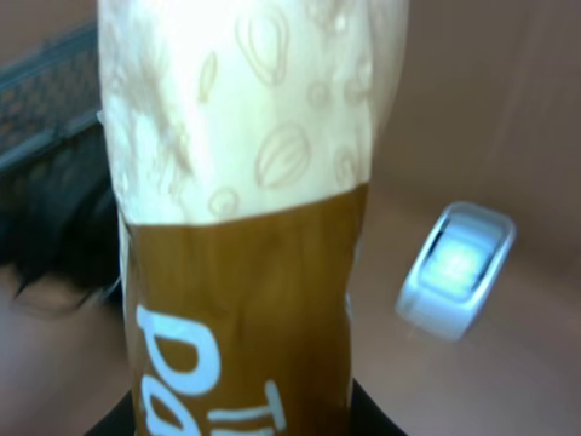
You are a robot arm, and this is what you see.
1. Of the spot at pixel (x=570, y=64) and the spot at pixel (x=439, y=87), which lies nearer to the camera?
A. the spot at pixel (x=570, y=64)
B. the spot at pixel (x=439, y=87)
A
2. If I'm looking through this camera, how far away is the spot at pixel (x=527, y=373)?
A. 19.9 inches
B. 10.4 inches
A
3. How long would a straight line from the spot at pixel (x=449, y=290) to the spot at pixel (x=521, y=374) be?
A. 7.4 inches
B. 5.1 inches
B
